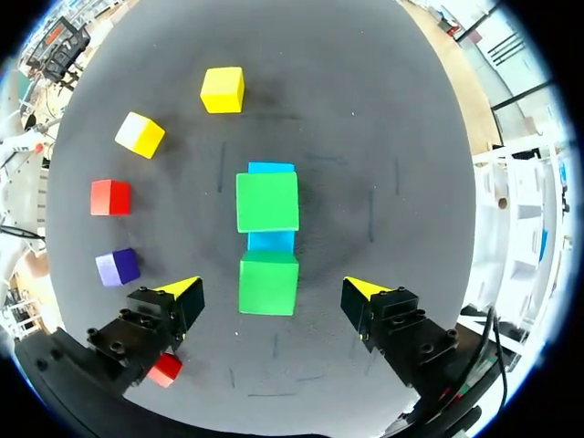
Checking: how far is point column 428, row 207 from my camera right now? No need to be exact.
roughly 16 centimetres

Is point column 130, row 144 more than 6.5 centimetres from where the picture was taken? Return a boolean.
true

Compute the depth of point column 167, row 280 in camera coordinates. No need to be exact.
roughly 15 centimetres

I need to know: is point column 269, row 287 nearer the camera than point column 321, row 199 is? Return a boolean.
true

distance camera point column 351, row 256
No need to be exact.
roughly 16 centimetres

